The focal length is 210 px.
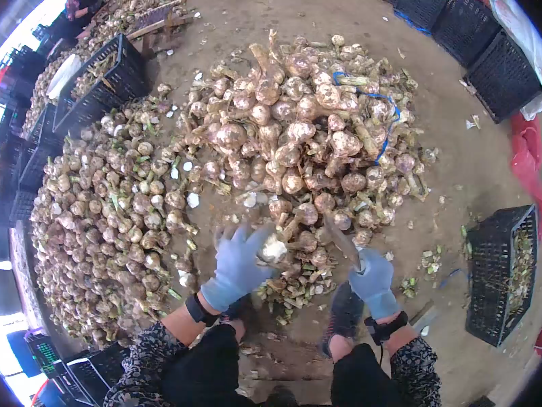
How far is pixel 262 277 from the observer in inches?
12.95

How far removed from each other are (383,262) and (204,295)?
317 millimetres

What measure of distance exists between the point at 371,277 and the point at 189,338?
0.34m

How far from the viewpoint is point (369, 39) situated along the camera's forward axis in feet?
2.06

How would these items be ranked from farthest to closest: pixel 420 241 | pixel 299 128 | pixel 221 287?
pixel 420 241
pixel 299 128
pixel 221 287

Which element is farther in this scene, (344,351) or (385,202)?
(385,202)

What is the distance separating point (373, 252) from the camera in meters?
0.34

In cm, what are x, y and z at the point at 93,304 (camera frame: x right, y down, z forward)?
(-64.8, 37.6, 48.4)

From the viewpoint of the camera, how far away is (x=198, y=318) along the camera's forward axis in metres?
0.28

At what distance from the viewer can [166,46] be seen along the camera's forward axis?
0.70m

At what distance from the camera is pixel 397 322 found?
285mm

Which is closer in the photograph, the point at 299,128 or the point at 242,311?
the point at 299,128

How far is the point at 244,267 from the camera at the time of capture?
0.32 metres

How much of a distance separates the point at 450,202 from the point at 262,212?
662mm

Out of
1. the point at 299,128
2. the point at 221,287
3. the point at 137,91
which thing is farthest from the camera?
the point at 137,91

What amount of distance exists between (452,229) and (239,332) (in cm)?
76.8

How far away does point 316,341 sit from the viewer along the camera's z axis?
1.725ft

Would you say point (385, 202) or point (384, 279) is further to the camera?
point (385, 202)

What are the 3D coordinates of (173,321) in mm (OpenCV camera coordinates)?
(-163, 200, 284)

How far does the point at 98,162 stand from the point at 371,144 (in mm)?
822

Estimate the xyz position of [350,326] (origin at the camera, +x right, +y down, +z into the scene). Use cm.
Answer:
(20.2, 30.9, 43.4)

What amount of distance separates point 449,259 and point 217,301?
29.59 inches

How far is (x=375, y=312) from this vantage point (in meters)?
0.32
